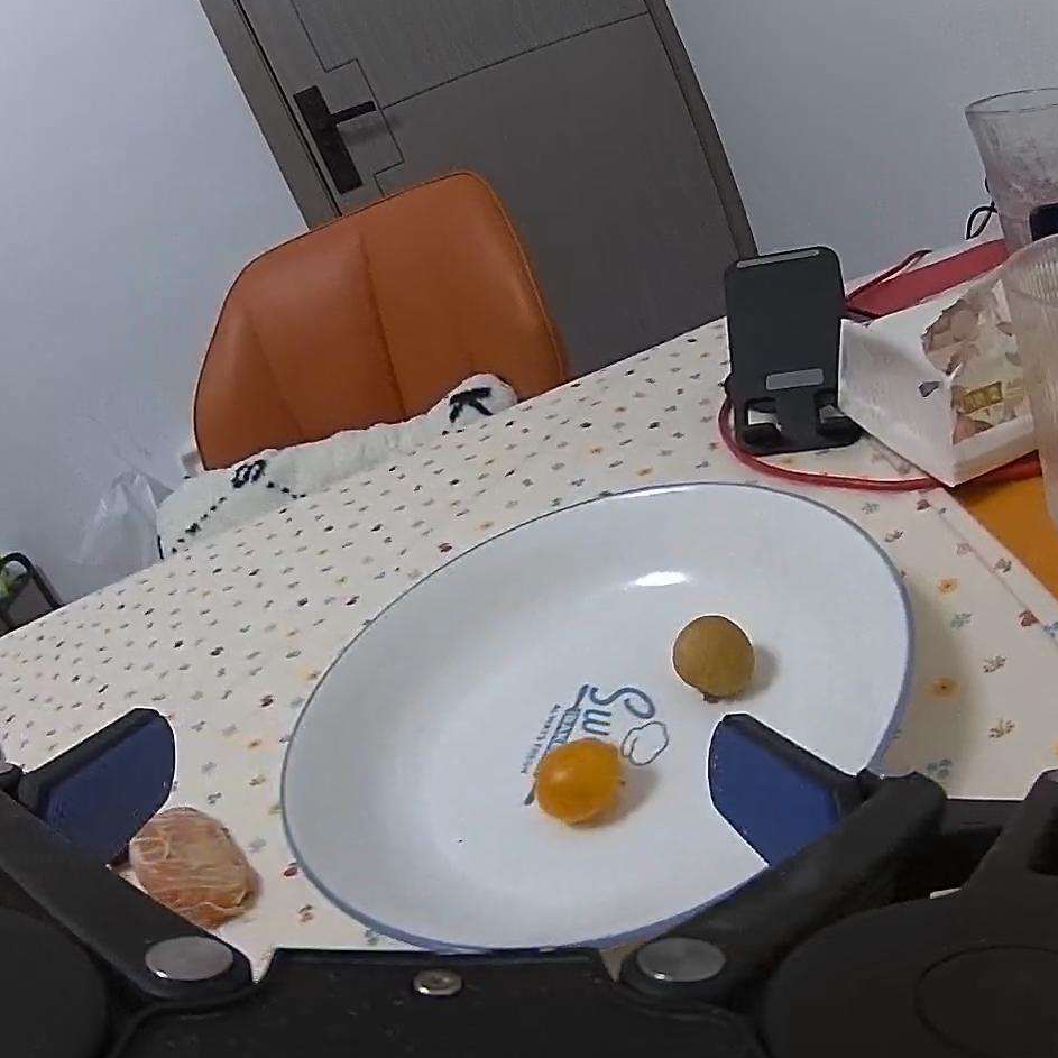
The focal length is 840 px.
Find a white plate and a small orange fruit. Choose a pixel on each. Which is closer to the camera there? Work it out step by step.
White plate: at (540, 640), depth ≈ 32.3 cm
Small orange fruit: at (578, 776), depth ≈ 23.5 cm
Depths: 23.5 < 32.3
Closer to the camera: small orange fruit
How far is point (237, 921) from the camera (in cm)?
26.5
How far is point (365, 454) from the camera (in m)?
0.84
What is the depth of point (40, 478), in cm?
186.6
